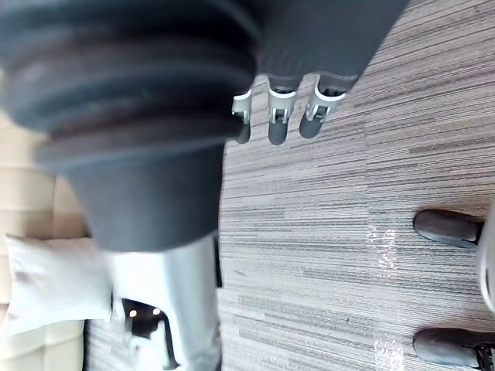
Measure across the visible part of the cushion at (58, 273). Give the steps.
Real span ≈ 35.9 cm
Endpoints: (57, 321), (59, 239)
Apparent span = √((59 - 57)² + (321 - 239)²) = 82 px
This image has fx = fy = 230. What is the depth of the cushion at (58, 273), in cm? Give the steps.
Depth = focal length · real span / apparent span = 230 · 35.9 / 82 = 100.7 cm
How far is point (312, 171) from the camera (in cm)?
64.2
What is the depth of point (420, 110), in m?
0.505
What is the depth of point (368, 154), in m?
0.562
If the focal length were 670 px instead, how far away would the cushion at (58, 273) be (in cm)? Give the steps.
Depth = focal length · real span / apparent span = 670 · 35.9 / 82 = 293.3 cm
